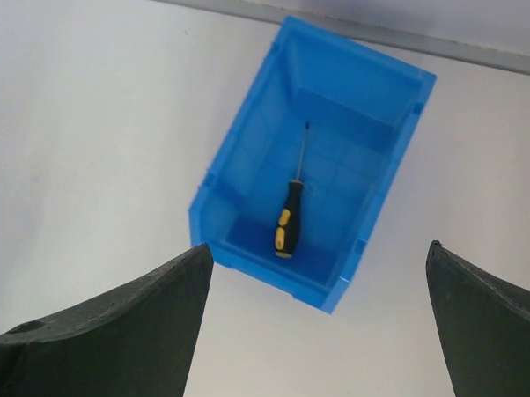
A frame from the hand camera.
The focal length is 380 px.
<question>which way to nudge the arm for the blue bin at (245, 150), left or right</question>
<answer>Left</answer>
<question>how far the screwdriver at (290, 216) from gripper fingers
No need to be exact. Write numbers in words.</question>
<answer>Twenty-seven centimetres</answer>
